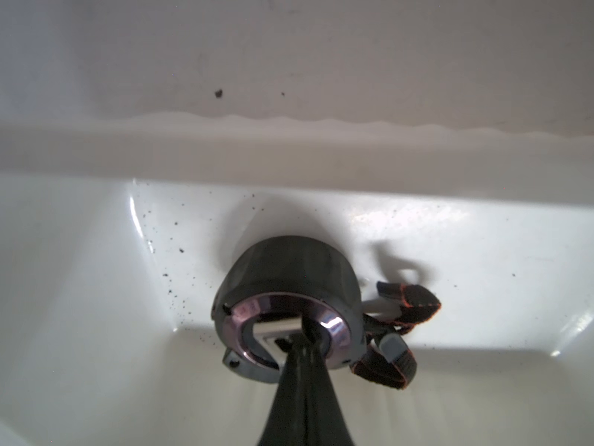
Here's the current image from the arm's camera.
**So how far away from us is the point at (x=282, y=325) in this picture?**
About 9.2 centimetres from the camera.

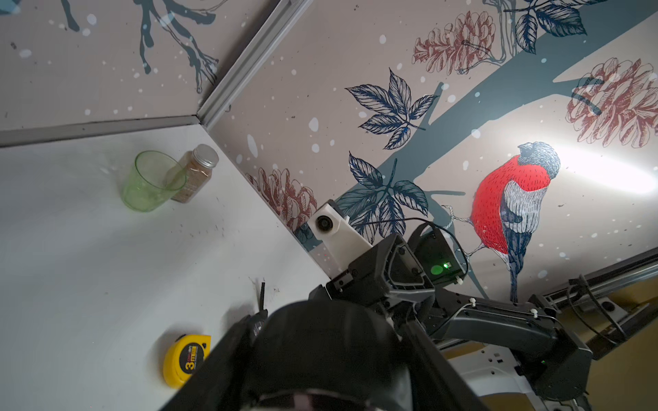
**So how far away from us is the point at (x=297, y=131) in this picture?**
About 67.1 centimetres from the camera.

